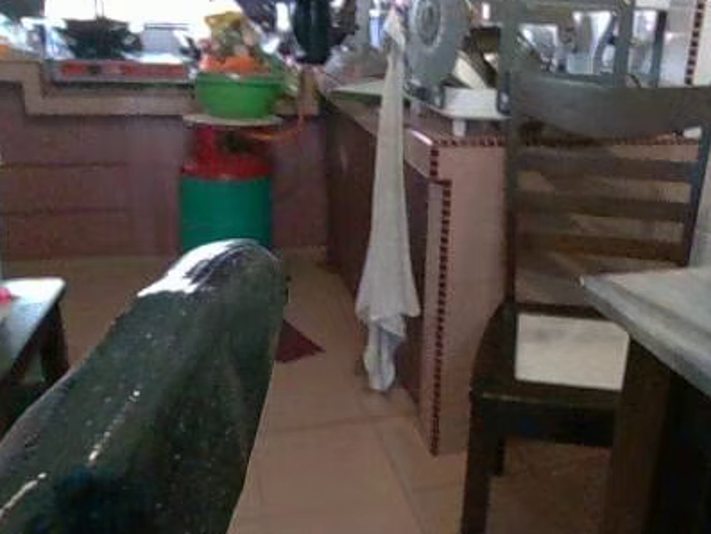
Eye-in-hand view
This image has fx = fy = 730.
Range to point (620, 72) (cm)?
130.1
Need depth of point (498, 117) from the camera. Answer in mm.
1300
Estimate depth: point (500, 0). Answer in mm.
1228
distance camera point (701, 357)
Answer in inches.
20.2
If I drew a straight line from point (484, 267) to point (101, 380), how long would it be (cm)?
134.3
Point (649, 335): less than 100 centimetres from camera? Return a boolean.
True
